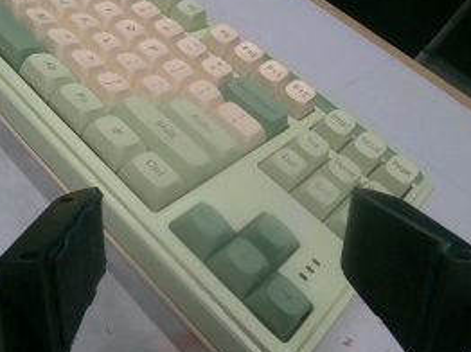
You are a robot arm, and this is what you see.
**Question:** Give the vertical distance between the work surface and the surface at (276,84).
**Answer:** Its height is 3.7 cm.

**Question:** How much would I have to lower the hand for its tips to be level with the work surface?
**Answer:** I'd estimate 5.4 cm.

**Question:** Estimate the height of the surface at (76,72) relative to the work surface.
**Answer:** Its height is 2.7 cm.

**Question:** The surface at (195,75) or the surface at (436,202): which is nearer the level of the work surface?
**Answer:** It's the surface at (436,202).

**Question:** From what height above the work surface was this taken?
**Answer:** It's 13.7 cm up.

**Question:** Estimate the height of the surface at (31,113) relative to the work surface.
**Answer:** It's 1.9 cm up.

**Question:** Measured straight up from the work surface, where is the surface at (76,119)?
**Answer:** It's 2.5 cm up.

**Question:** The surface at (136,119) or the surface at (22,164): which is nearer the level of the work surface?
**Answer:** The surface at (22,164) is lower.

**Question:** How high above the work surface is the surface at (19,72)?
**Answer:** It's 2.1 cm up.

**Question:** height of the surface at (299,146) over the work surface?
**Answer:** Its height is 3.4 cm.

